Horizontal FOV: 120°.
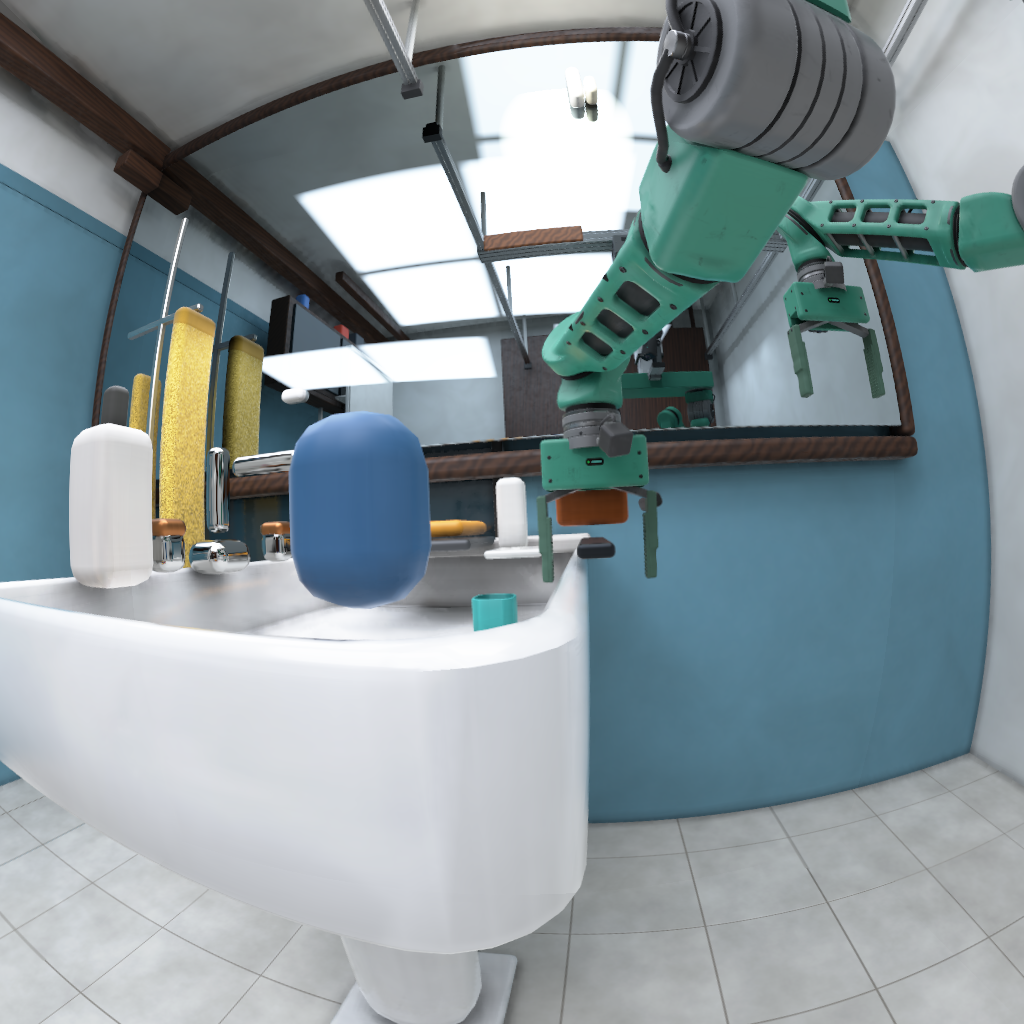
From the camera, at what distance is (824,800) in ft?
3.63

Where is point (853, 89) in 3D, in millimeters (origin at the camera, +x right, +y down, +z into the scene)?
(149, -185, 117)

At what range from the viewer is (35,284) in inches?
45.62

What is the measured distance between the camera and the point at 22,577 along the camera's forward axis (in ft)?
3.92

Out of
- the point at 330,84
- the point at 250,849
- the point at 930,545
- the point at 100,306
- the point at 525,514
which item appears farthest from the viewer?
the point at 100,306

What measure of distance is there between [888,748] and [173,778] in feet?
5.80

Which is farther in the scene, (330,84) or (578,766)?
(330,84)

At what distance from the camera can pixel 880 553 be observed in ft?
3.74

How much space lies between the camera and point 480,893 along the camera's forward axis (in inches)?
5.64

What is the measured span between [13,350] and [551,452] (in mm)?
2171

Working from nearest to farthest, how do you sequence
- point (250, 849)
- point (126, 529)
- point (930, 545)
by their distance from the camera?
1. point (250, 849)
2. point (126, 529)
3. point (930, 545)

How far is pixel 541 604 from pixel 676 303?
748mm

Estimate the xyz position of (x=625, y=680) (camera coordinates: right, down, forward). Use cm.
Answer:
(30.9, 45.8, 124.8)

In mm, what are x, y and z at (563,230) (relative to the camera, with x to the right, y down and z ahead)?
(148, -807, 1233)

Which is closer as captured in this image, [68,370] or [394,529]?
[394,529]

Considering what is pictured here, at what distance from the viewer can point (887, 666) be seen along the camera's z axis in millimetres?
1119

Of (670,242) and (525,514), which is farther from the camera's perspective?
(525,514)

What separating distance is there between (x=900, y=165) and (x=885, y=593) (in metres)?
1.65

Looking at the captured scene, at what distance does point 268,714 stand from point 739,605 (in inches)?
50.52

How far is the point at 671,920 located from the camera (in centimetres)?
77.6

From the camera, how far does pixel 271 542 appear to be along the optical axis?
739 millimetres

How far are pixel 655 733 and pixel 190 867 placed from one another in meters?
1.29

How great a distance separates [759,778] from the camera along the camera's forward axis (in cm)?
117.1
